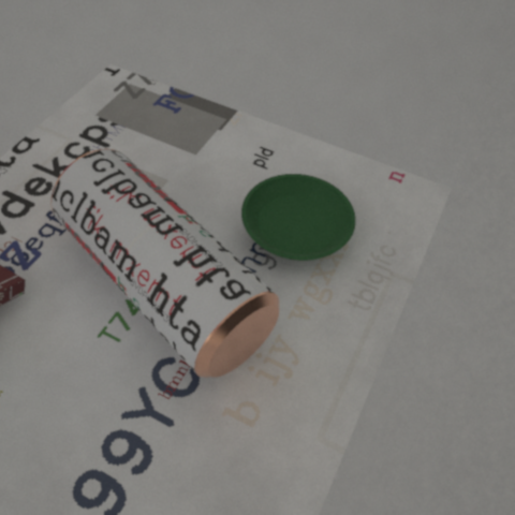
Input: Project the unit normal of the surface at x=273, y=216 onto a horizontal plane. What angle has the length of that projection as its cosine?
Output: Roughly 90°
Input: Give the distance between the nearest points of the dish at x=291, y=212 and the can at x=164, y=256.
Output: Roughly 3 cm
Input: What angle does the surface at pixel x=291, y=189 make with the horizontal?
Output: Roughly 40°
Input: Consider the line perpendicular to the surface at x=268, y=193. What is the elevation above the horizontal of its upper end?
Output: Roughly 48°
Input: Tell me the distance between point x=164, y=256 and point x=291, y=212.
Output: Roughly 11 cm
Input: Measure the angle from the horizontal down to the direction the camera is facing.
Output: Roughly 53°
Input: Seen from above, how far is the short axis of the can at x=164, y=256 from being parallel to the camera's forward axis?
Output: Roughly 47°
